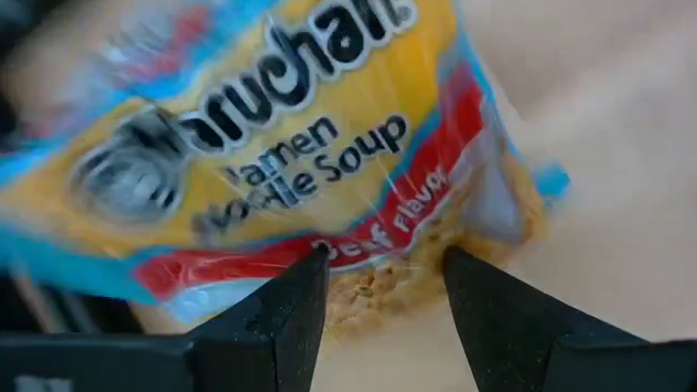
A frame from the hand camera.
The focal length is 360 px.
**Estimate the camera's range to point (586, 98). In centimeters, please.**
About 11.4 cm from the camera.

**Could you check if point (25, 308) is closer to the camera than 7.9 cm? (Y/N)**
N.

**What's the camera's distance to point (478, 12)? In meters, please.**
Point (478, 12) sits about 0.117 m away.

